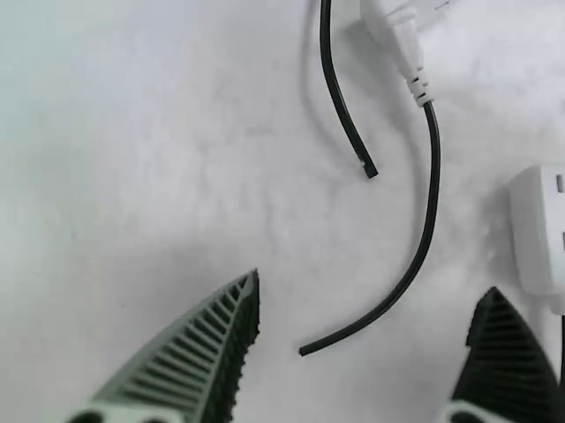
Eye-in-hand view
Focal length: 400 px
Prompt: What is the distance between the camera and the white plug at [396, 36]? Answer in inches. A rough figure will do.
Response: 6

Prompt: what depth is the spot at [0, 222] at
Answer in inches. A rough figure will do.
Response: 7

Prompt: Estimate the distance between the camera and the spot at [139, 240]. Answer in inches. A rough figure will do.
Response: 7

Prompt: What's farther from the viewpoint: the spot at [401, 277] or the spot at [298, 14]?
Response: spot at [298, 14]

